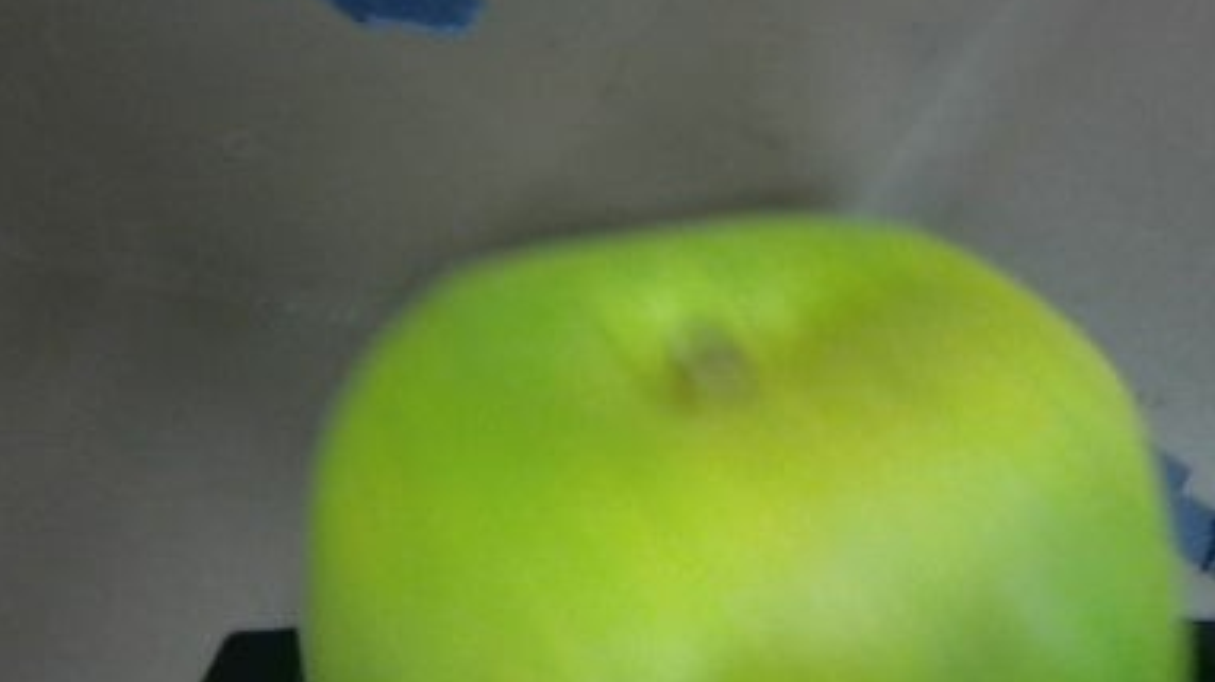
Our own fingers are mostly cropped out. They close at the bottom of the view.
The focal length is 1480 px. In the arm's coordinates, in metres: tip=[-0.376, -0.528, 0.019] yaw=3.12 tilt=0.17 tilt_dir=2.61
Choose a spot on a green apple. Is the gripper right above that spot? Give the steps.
Green apple: pixel (747, 587)
Where the gripper would land: (729, 660)
Gap right in the image ~ -0.001 m
Gap up in the image ~ 0.017 m
Image right, in the arm's axes = (cos(yaw), sin(yaw)) = (cos(3.12), sin(3.12)) = (-1.000, 0.022)
Image up, in the arm's axes = (-sin(yaw), cos(yaw)) = (-0.022, -1.000)
Move = gap right * image right + gap up * image up = -0.001 * (-1.000, 0.022) + 0.017 * (-0.022, -1.000) = (0.001, -0.017) m
New position = tip + move = (-0.376, -0.528) + (0.001, -0.017) = (-0.375, -0.545) m
Distance to move = sqrt(0.001**2 + (-0.017)**2) = 0.017 m
Lined up (within 0.02 m)? 0.017 < 0.02, so yes
